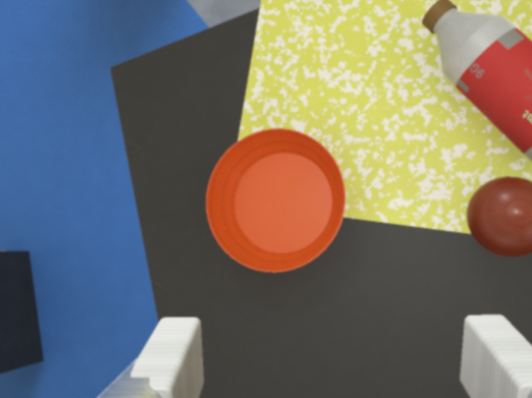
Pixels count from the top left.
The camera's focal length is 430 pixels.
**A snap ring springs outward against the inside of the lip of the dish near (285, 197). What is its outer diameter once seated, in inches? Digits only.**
5.3

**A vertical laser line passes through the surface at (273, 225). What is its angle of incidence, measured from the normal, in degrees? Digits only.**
0

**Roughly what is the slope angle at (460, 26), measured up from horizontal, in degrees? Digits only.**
34

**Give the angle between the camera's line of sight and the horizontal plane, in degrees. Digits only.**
71

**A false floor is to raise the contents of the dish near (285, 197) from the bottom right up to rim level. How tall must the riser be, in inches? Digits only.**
1.3

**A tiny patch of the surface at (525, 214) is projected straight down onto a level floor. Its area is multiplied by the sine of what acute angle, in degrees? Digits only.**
83

